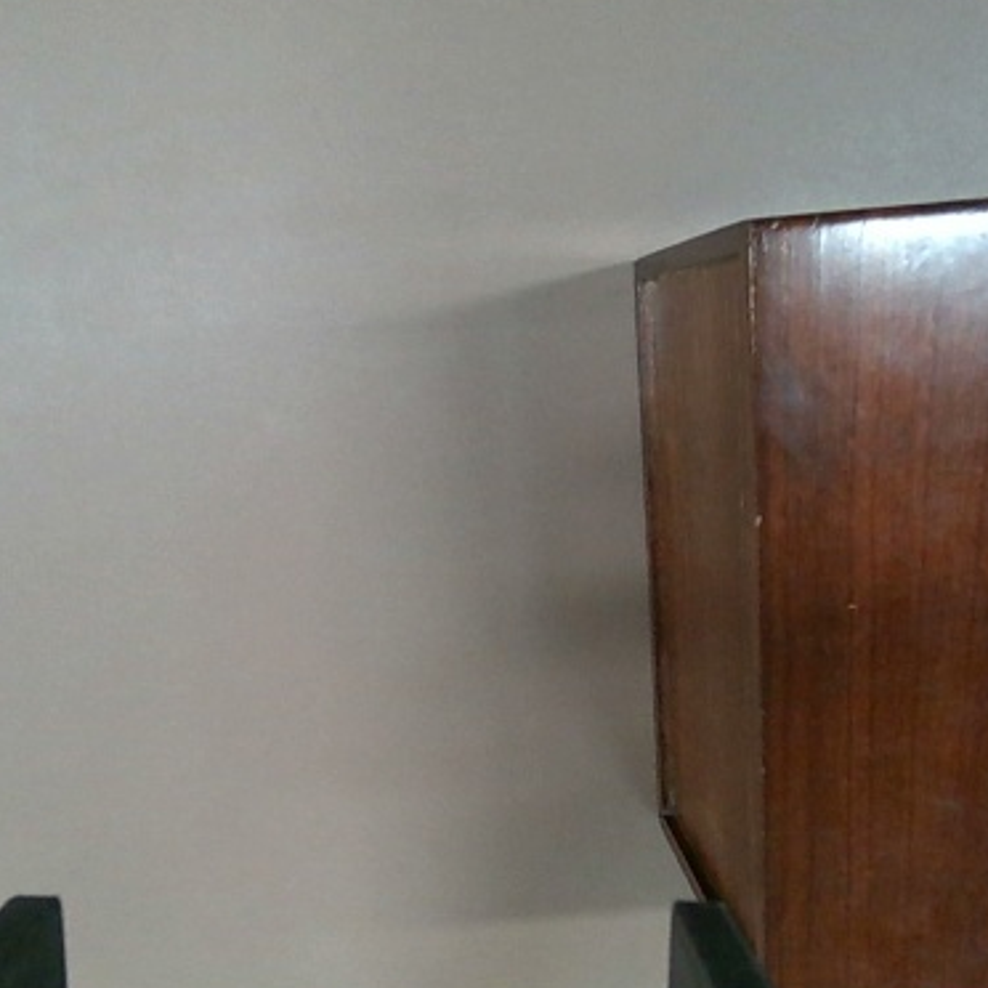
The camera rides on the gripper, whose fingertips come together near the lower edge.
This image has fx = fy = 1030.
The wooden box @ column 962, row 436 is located 33.3 cm from the end effector's fingertips.
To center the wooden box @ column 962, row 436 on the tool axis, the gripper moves 21.4 cm right and 9.2 cm up.
